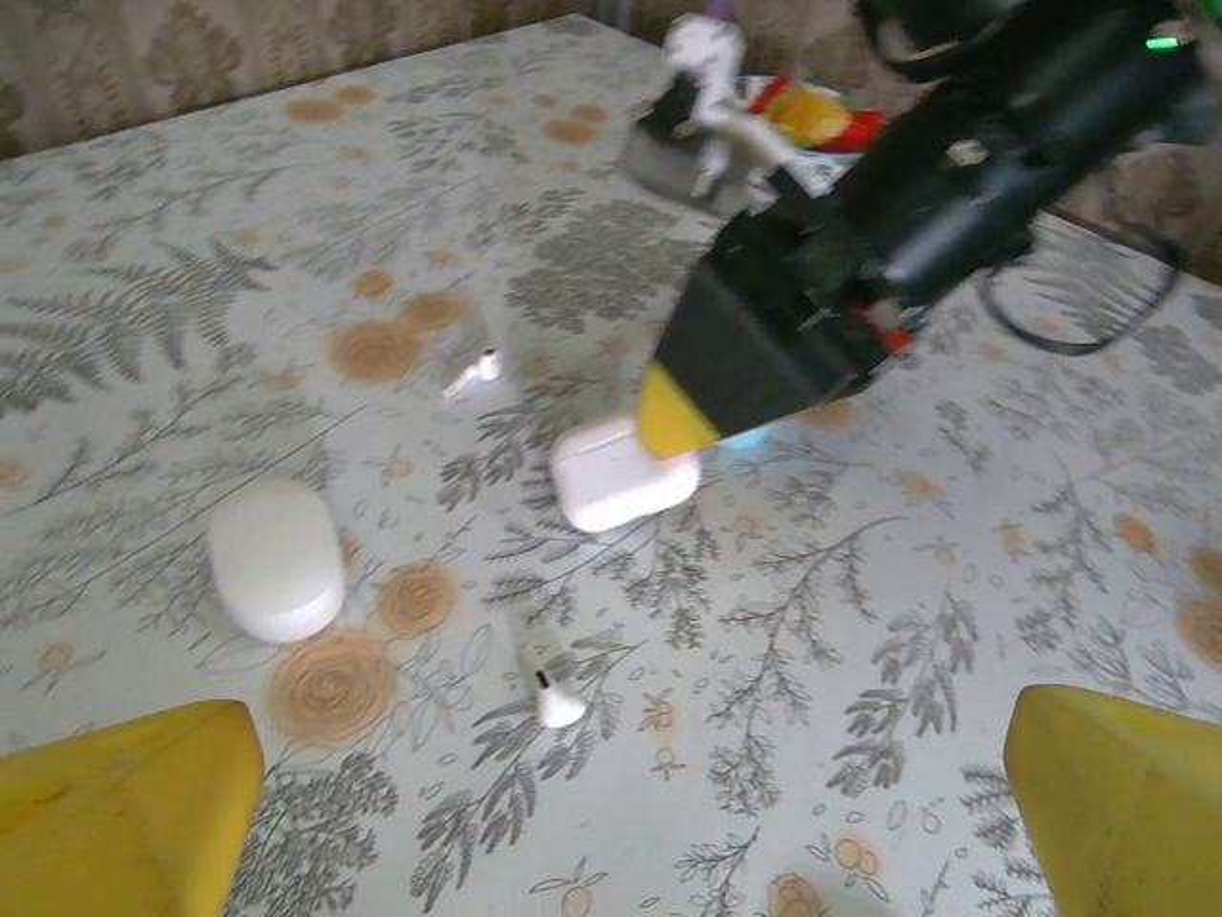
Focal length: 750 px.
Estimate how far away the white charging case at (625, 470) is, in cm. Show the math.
Physical size: about 3.9 cm
Edge pixels: (610, 418), (638, 516)
Size in the image = sqrt((638 - 610)^2 + (516 - 418)^2) = 102 px
Distance from the camera = focal length * physical size / size in the image = 750 * 3.9 / 102 = 28.7 cm
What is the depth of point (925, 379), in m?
0.410
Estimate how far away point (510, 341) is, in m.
0.382
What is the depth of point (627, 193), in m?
0.503
